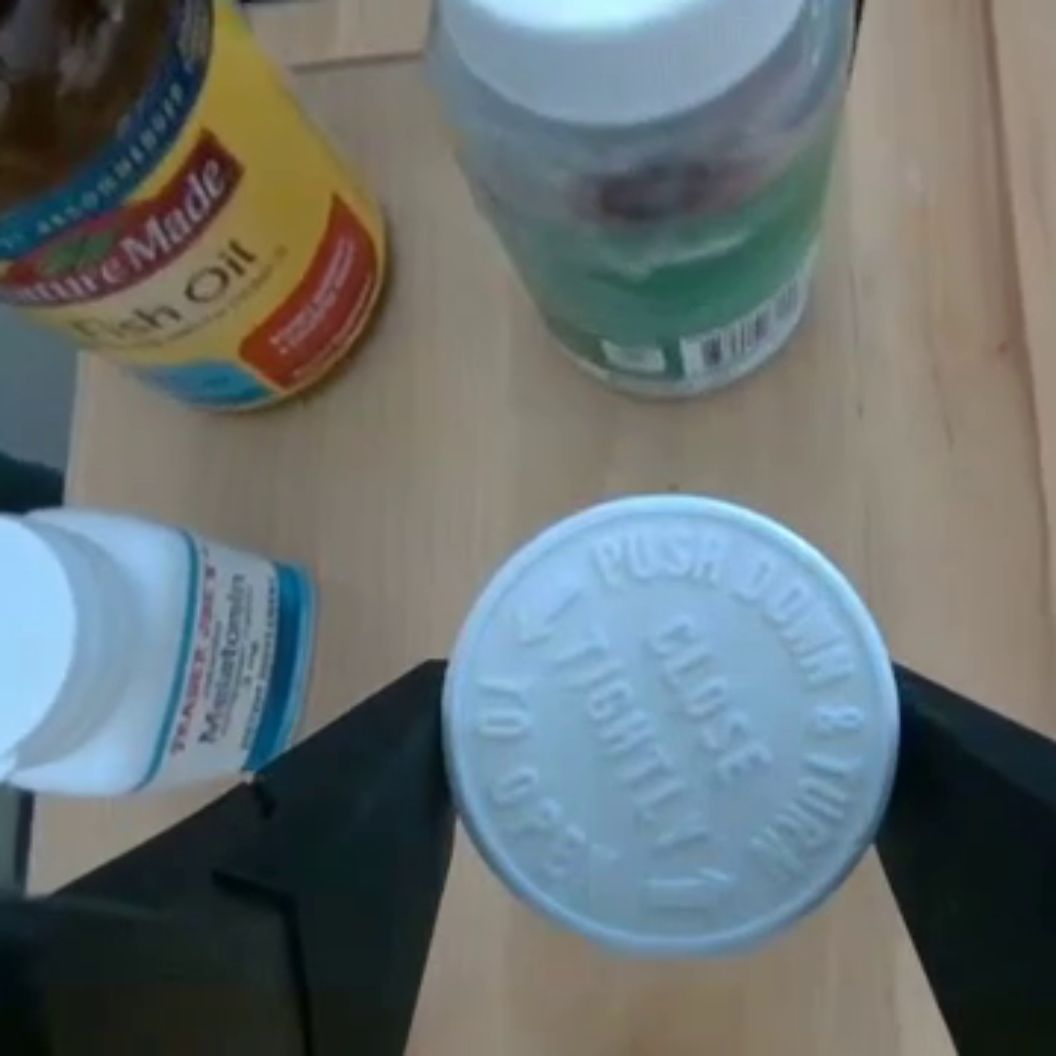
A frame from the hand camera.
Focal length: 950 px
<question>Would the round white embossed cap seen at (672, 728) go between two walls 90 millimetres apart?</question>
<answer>Yes</answer>
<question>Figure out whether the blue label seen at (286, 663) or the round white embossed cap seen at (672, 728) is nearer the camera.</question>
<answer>The round white embossed cap</answer>
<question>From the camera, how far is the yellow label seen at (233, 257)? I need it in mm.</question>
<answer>Roughly 173 millimetres</answer>
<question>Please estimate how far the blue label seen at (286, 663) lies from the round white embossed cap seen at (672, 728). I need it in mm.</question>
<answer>Roughly 142 millimetres</answer>
